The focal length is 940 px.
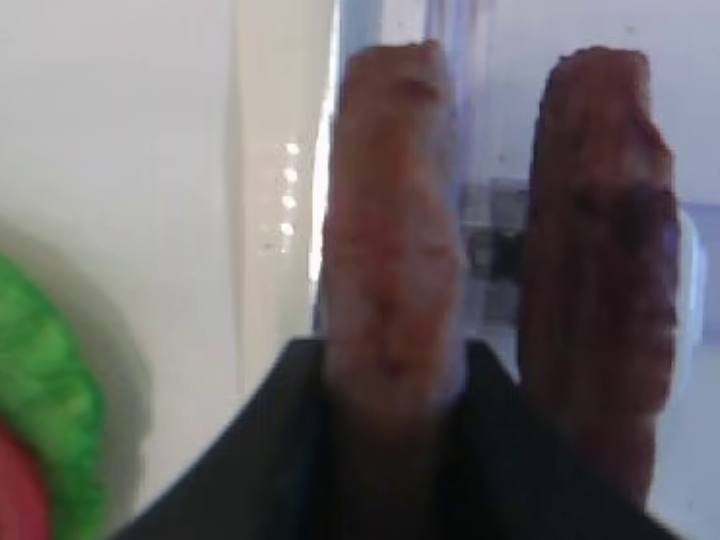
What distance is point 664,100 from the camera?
0.726 ft

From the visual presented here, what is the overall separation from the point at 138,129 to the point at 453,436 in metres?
0.15

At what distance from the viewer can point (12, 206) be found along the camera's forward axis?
23.5cm

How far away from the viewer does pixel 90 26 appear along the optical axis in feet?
0.74

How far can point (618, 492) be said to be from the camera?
3.30 inches

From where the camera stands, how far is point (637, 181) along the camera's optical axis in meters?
0.14

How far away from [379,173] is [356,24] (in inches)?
4.87

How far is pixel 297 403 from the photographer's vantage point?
100 millimetres

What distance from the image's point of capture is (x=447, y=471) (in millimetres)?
104

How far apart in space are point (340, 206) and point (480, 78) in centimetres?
12.4

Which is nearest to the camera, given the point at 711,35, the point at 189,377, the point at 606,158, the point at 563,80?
the point at 606,158

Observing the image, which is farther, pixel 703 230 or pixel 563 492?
pixel 703 230

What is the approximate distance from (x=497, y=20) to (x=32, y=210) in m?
0.12

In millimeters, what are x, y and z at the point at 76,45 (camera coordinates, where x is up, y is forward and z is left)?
(54, 228, 68)

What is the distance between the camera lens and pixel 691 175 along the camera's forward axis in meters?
0.22

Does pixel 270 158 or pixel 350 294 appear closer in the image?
pixel 350 294

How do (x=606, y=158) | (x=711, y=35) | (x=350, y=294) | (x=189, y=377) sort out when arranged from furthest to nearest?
(x=189, y=377)
(x=711, y=35)
(x=606, y=158)
(x=350, y=294)

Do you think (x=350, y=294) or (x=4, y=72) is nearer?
(x=350, y=294)

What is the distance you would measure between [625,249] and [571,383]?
0.02m

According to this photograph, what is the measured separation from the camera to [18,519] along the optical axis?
0.704ft

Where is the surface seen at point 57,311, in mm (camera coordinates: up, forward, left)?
(-9, 220, 69)

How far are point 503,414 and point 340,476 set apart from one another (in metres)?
0.02

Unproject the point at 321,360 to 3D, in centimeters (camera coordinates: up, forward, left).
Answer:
(-1.0, 11.1, 0.5)
